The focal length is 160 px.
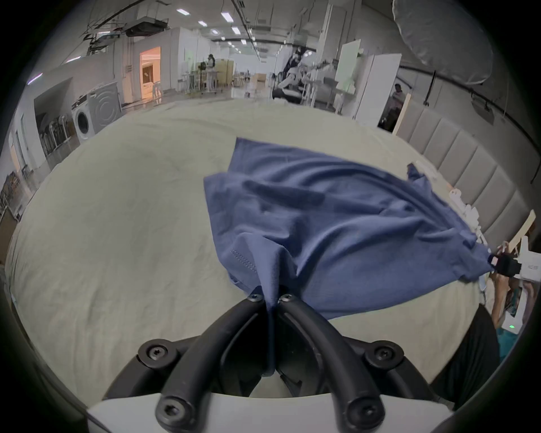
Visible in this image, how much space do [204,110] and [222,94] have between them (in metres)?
4.56

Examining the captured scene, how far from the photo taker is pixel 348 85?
2455 mm

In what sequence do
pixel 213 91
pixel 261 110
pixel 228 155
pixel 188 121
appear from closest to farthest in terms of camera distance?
pixel 228 155 < pixel 188 121 < pixel 261 110 < pixel 213 91

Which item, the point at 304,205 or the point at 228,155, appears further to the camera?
the point at 228,155

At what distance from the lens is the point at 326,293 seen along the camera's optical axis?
0.14 metres

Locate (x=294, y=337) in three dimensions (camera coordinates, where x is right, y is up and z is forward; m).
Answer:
(0.012, -0.063, 0.068)

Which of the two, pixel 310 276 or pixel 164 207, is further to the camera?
pixel 164 207

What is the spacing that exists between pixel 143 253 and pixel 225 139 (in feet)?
0.88

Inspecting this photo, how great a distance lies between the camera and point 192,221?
0.16 m

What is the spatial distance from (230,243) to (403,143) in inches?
48.15

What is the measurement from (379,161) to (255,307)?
0.50 meters

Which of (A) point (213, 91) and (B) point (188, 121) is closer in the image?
(B) point (188, 121)

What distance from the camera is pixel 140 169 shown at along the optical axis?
209mm

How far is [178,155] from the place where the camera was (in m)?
0.24

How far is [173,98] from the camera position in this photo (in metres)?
3.39

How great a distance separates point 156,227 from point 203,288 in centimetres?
8.9

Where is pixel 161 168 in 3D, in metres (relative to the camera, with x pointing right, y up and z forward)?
(-0.178, 0.079, 0.215)

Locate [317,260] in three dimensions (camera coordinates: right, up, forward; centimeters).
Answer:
(4.7, -4.3, 15.4)

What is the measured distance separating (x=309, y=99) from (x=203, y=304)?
197.12 inches

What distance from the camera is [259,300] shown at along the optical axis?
3.41 inches

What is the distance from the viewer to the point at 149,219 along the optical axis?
0.15 m

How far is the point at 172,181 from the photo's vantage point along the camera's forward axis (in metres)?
0.20

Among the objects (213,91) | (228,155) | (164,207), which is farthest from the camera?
(213,91)
